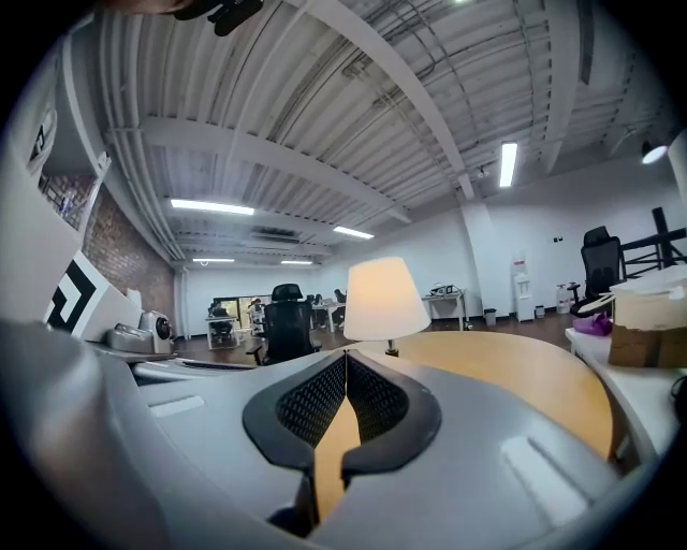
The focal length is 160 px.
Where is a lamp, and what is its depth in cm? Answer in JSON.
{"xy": [384, 301], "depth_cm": 32.2}
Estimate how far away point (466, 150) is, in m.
1.93
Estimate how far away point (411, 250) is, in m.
4.11
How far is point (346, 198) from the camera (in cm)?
326.2
